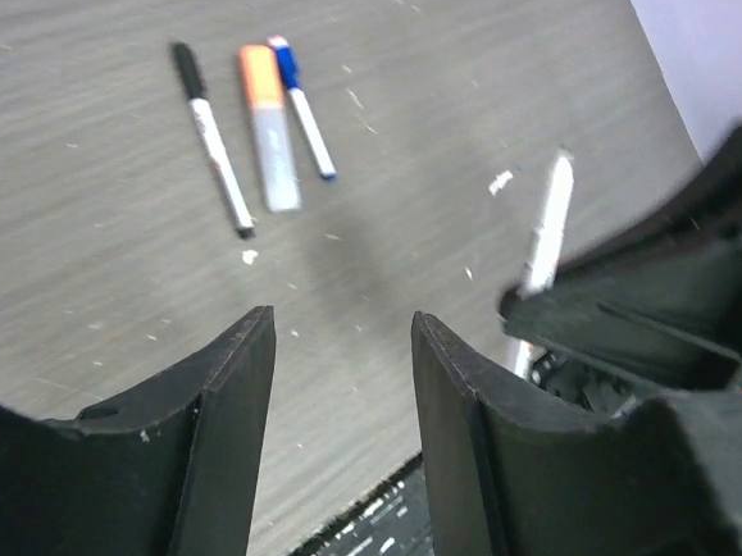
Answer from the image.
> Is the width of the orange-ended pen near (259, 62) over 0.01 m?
yes
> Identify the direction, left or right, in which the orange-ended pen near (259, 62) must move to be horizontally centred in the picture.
right
